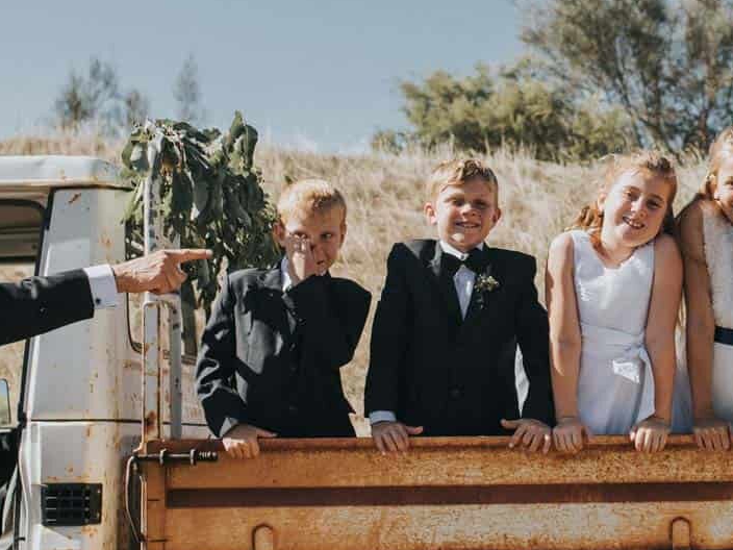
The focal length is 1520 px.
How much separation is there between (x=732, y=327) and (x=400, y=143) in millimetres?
20358

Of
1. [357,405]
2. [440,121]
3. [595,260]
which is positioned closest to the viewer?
[595,260]

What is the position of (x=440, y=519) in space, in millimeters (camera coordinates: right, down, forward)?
(186, 602, 3778)

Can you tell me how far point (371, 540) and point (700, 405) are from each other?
3.53 feet

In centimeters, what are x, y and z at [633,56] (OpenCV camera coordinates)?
(607, -499, 3417)

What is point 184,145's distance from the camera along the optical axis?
4.65 metres

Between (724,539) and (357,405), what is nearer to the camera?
(724,539)

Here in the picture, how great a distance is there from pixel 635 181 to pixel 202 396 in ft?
4.49

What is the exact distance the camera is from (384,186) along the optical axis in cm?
1801

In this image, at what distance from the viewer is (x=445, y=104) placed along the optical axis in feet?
125

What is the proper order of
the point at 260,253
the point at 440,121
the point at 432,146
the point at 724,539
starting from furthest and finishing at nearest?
the point at 440,121 > the point at 432,146 > the point at 260,253 > the point at 724,539

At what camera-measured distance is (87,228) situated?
4.14 meters

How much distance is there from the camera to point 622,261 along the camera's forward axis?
4392 mm

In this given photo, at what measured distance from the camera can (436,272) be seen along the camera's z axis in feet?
14.6

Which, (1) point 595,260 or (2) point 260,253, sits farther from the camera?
(2) point 260,253

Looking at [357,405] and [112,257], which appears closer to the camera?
[112,257]

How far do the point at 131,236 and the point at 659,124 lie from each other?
30.7 m

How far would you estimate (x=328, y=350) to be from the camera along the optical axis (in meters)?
4.39

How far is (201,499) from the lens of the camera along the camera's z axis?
3833 mm

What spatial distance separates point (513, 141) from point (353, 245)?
743 inches

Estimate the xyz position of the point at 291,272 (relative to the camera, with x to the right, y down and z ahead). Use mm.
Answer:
(-213, -8, 4461)

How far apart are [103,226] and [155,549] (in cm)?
88

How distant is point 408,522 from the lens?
3.79 m
